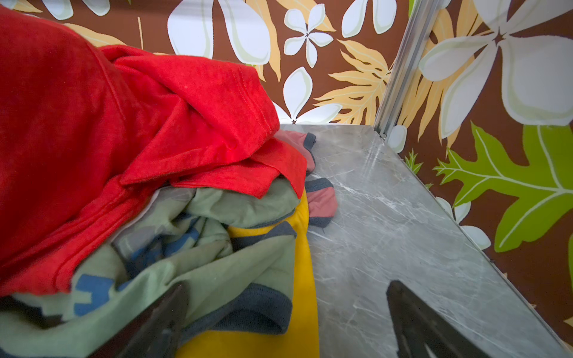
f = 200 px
Prompt: The gripper needs to line up with the red cloth @ (118,120); what side-to-side move does that take (centimeters)? Format: JSON Positive means right.
Response: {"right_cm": -8.5}

Prompt: distance gripper fingertips→the yellow cloth @ (213,343) (centimeters)? Format: JSON
Response: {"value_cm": 8.1}

Prompt: How far forward of the tool tip is the red cloth @ (118,120), along the tool axis (centimeters)? Format: JSON
Response: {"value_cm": 4.5}

